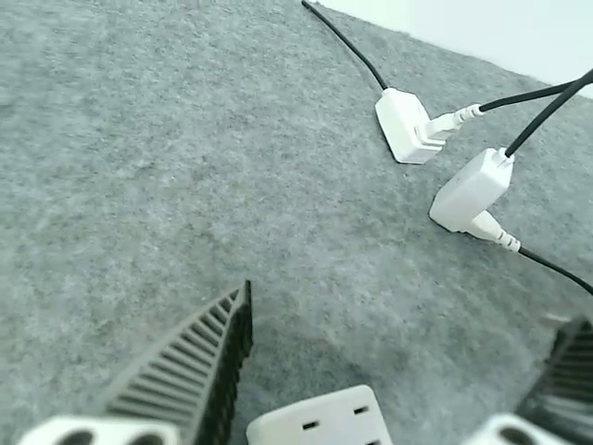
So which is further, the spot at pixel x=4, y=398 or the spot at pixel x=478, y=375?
the spot at pixel x=478, y=375

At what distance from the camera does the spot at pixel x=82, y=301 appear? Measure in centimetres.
16.2 cm

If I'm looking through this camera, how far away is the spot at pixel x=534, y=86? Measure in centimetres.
44.9 cm

